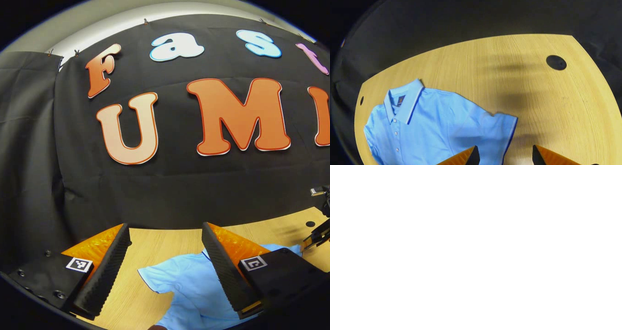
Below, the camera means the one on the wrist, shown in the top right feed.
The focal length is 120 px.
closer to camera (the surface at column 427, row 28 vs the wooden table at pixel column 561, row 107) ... wooden table at pixel column 561, row 107
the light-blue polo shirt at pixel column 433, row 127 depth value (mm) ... 205
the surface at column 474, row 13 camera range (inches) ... 9.5
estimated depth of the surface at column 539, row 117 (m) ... 0.173
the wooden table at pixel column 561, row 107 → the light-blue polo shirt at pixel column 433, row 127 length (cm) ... 25.1
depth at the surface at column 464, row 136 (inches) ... 7.5
